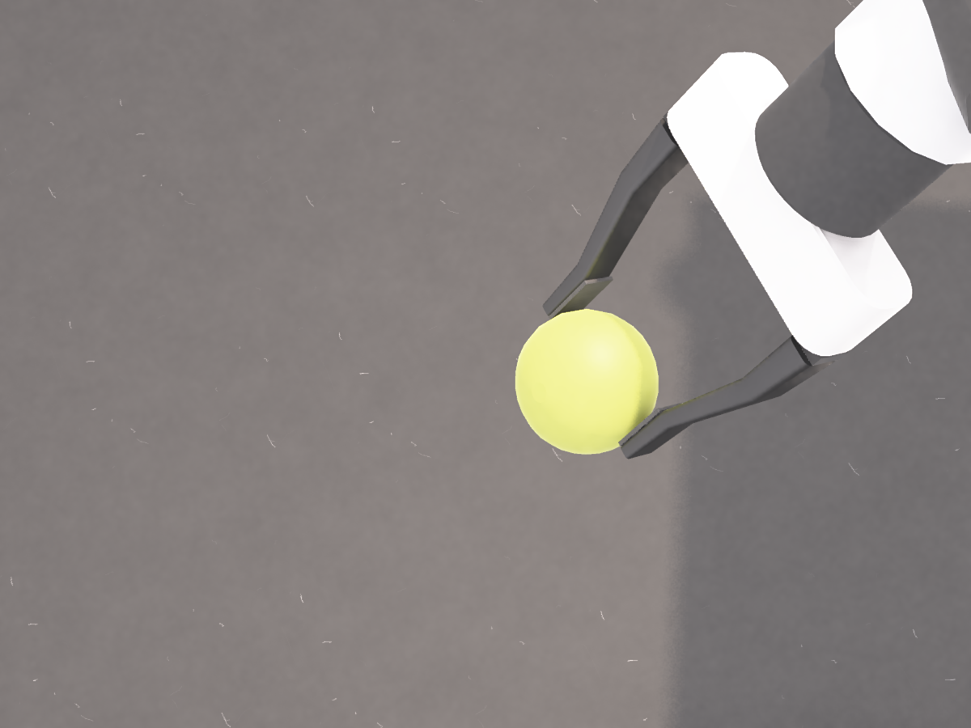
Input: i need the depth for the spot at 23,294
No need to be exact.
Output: ~82 in
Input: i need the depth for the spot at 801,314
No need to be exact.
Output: ~27 in
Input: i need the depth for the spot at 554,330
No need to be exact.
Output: ~31 in
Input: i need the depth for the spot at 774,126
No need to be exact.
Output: ~26 in
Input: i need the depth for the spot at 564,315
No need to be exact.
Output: ~31 in
